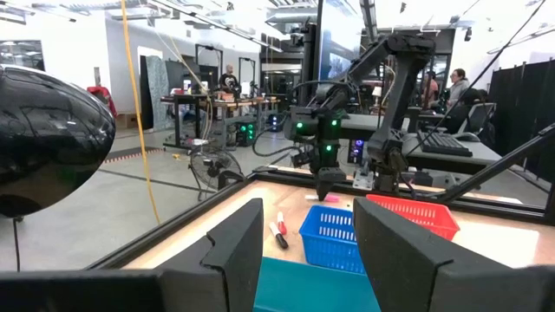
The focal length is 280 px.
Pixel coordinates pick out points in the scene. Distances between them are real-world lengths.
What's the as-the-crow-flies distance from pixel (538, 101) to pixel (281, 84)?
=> Approximately 335.8 centimeters.
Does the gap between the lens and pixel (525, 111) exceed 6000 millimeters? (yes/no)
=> No.
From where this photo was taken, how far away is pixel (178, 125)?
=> Approximately 354.2 centimeters.
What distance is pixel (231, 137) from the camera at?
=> Approximately 390.5 centimeters.
